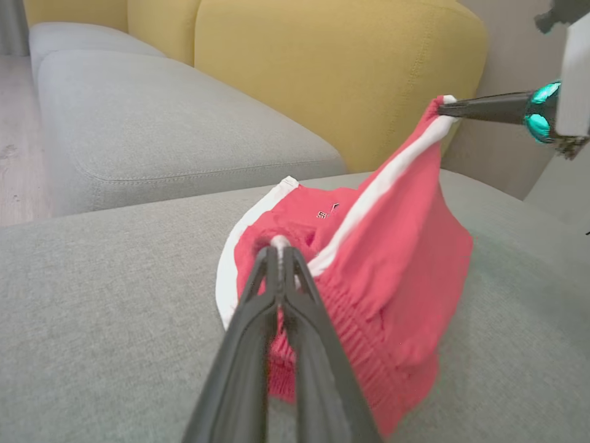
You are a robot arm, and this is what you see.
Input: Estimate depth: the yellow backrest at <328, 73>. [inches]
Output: 30.4in.
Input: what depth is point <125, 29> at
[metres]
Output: 2.082m.
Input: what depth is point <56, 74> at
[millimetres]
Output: 805mm.
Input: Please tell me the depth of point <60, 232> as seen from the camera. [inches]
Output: 9.7in.
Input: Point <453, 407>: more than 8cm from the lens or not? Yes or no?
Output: Yes.
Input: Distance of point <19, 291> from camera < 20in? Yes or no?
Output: Yes.
